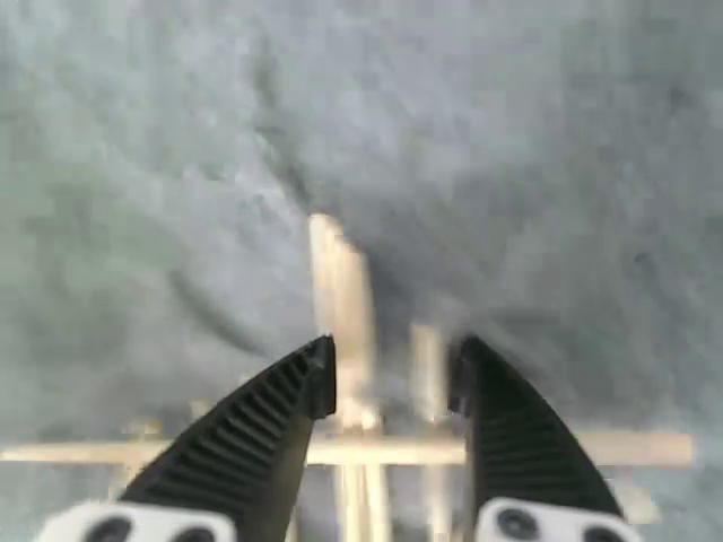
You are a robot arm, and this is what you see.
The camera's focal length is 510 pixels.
Prompt: What's the distance to the surface at x=162, y=407 from the camera position? Report lengths in millimetres.
Response: ~149 millimetres

Prompt: Between the surface at x=655, y=298 and the surface at x=207, y=259, what's closest to the camera?
Response: the surface at x=655, y=298

Prompt: How far does the surface at x=298, y=418 lie from the point of view of this shot? Report lengths in millimetres.
Response: ~104 millimetres

